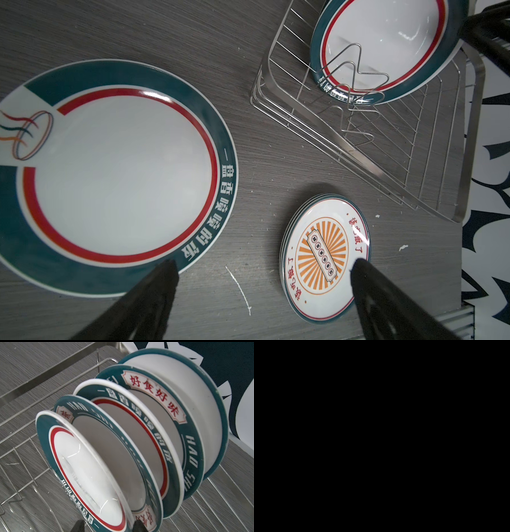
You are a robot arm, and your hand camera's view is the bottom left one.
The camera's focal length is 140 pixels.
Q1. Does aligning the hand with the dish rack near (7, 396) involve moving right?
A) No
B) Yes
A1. A)

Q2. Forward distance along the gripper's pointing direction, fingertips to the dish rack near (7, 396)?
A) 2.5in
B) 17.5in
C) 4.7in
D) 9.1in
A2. D)

